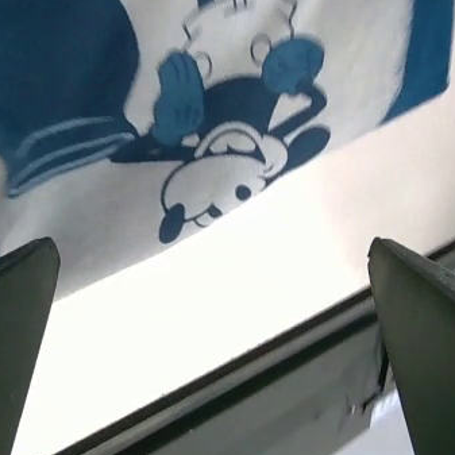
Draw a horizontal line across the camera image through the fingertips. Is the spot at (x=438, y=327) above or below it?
below
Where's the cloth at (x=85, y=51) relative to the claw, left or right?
left
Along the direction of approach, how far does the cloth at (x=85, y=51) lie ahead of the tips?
0.056 m
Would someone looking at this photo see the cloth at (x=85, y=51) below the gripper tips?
no
